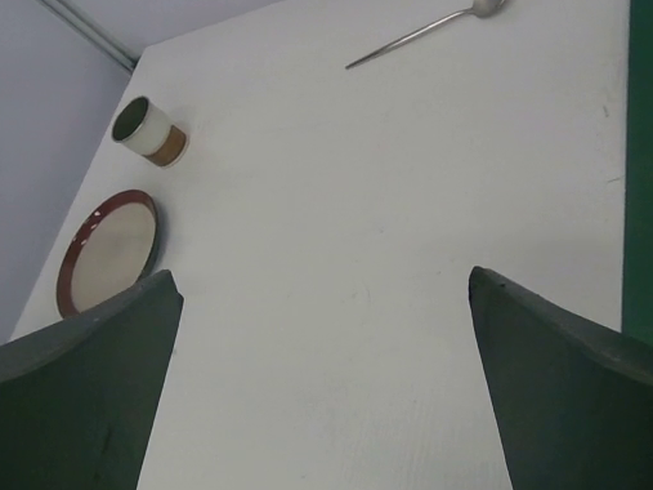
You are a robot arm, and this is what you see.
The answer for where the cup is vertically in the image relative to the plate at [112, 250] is up.
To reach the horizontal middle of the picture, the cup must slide right.
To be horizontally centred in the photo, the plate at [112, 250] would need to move right.
